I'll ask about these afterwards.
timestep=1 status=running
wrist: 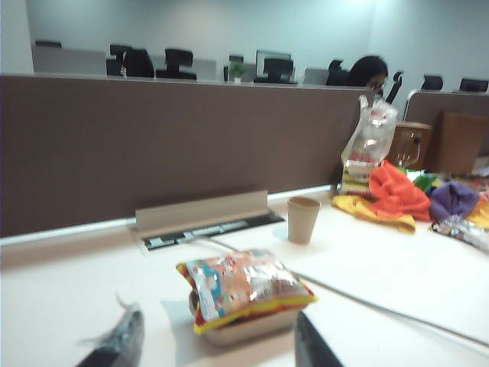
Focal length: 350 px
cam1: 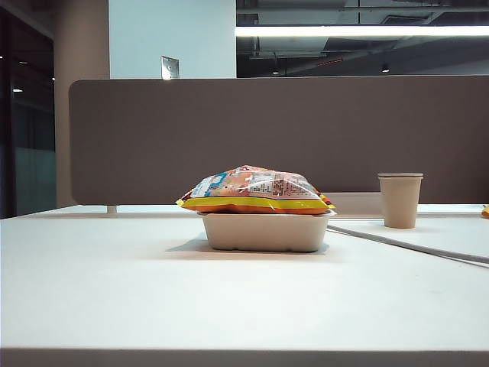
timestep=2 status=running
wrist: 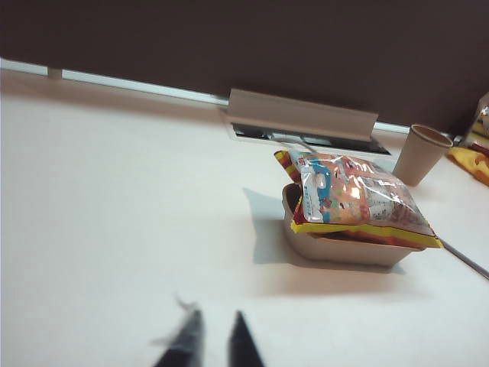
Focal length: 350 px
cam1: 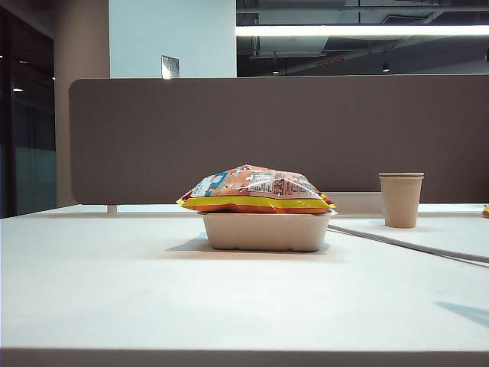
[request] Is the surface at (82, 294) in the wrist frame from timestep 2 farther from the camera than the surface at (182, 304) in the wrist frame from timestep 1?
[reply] no
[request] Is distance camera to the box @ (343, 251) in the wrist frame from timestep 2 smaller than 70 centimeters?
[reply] yes
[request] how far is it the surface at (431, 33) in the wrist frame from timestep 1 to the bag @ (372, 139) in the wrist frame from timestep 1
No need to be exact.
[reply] approximately 397 centimeters
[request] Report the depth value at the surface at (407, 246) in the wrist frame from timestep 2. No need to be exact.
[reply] approximately 42 centimeters
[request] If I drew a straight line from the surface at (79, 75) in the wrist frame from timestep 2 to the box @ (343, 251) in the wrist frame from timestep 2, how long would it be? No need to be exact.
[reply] approximately 57 centimeters
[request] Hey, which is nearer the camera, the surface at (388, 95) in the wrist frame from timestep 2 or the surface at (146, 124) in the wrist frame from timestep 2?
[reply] the surface at (146, 124) in the wrist frame from timestep 2
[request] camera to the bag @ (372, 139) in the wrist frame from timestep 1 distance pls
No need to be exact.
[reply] approximately 107 centimeters
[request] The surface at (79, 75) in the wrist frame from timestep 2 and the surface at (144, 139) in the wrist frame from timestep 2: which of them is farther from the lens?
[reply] the surface at (79, 75) in the wrist frame from timestep 2
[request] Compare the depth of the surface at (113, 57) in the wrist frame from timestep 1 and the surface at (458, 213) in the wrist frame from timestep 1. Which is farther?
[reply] the surface at (113, 57) in the wrist frame from timestep 1
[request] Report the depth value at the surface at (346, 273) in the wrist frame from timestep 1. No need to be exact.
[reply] approximately 72 centimeters
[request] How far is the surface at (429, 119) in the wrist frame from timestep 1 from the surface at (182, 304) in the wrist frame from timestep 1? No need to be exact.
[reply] approximately 116 centimeters
